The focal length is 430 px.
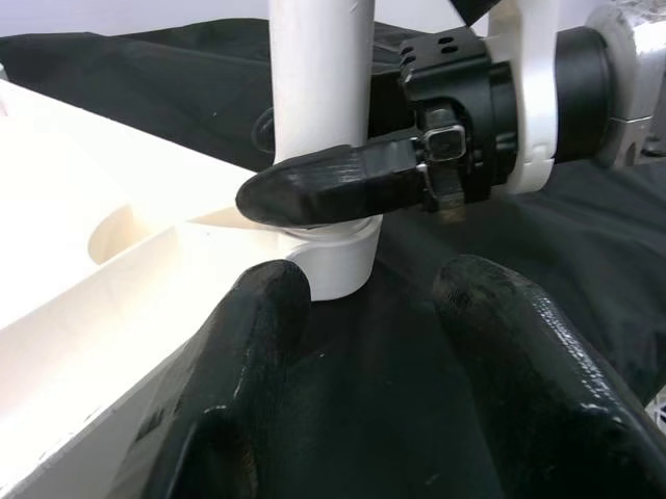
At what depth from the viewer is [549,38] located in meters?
0.124

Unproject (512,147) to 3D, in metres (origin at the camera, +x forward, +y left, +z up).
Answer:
(0.138, -0.058, 0.033)

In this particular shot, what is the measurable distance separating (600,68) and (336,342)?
0.516 feet

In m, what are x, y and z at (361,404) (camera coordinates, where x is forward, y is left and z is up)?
(0.191, -0.012, -0.070)

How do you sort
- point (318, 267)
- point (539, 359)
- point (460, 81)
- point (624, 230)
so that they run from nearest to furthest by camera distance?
point (539, 359) → point (460, 81) → point (318, 267) → point (624, 230)

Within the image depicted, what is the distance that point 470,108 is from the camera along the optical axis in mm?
134

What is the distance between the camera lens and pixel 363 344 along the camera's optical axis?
0.709 feet

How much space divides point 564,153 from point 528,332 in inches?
3.98

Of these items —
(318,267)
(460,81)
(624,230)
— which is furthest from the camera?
(624,230)

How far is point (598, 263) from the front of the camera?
0.266m

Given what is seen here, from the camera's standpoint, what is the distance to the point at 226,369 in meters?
0.061

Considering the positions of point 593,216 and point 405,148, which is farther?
point 593,216

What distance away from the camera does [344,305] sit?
0.234m

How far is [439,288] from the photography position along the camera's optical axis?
0.325 feet

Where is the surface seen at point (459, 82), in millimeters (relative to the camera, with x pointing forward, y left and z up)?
(134, -40, 53)

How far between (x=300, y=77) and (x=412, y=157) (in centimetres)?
5.3

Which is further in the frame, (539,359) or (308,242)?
(308,242)

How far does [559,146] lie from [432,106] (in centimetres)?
4.5

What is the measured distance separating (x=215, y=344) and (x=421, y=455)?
14.0cm

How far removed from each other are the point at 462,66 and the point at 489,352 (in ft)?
0.320

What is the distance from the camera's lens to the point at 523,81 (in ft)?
0.423

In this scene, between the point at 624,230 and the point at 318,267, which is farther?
the point at 624,230

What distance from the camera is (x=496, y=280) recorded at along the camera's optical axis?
0.259ft
